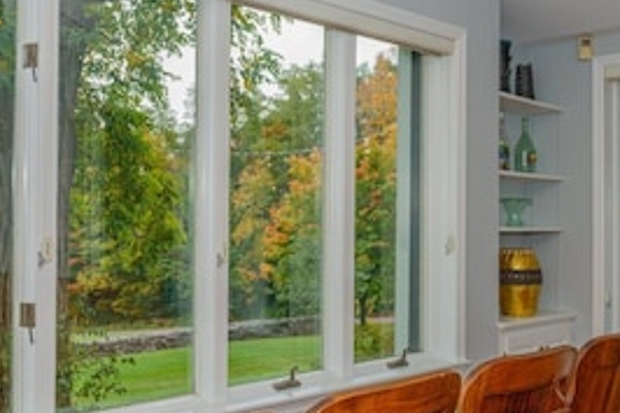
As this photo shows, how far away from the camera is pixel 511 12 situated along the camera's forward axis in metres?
4.21

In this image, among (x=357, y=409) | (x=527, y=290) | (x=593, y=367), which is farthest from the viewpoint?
(x=527, y=290)

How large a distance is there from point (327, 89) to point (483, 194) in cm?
104

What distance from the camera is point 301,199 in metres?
3.19

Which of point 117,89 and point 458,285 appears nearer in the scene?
point 117,89

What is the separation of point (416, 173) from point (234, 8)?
1.26 m

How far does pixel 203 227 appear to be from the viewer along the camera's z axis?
9.17ft

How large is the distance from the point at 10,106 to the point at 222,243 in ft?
2.79

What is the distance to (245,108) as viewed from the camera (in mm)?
2978

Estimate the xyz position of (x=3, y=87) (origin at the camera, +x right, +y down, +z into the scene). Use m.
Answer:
(-0.93, -0.36, 2.40)

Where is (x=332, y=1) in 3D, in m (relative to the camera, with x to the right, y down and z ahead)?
(0.10, -0.85, 3.12)

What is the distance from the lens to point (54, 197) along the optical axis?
2.43 meters

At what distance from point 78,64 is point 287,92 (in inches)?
35.3

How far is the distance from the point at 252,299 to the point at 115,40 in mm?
1097

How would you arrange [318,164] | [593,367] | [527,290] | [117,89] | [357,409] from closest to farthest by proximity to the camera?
[357,409] → [593,367] → [117,89] → [318,164] → [527,290]

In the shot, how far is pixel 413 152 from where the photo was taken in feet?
12.1

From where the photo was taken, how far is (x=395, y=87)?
3592mm

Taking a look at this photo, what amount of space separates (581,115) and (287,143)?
2.14m

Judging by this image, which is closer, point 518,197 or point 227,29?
point 227,29

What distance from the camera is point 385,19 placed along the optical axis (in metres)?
3.33

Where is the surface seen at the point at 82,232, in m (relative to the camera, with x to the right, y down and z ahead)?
(-0.73, 0.08, 2.53)

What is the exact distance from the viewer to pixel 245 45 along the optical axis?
2.97 metres

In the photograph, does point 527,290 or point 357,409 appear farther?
point 527,290
